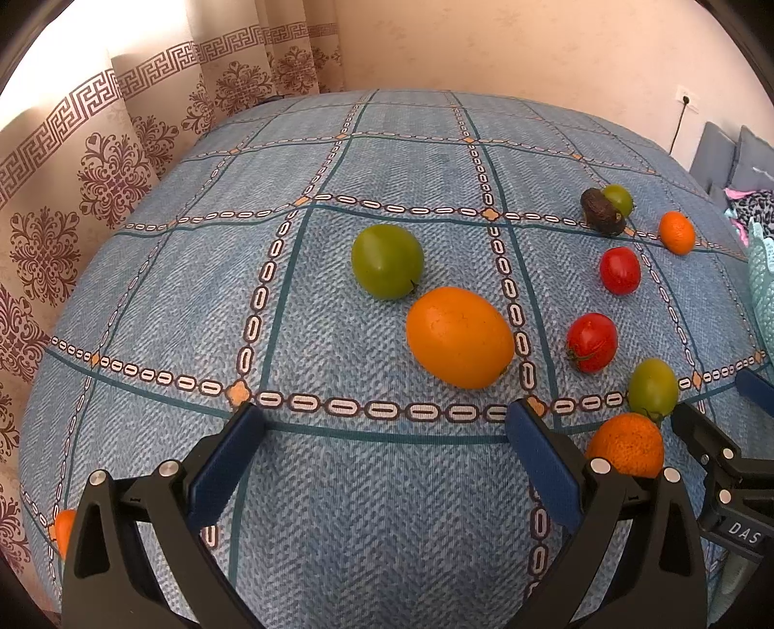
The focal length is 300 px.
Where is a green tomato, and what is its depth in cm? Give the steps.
Location: (387, 261)
Endpoints: (385, 300), (389, 224)
Apparent size = sqrt((389 - 385)^2 + (300 - 224)^2) = 76 px
True size ≈ 3.4 cm
Depth = focal length * true size / apparent size = 300 * 3.4 / 76 = 13.4 cm
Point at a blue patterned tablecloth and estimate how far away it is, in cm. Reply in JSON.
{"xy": [338, 309], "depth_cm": 14.0}
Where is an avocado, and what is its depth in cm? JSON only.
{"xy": [602, 211], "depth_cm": 15.3}
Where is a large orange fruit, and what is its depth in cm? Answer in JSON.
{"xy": [460, 337], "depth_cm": 10.0}
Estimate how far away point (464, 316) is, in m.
0.102
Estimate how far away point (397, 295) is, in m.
0.132
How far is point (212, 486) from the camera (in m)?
0.064
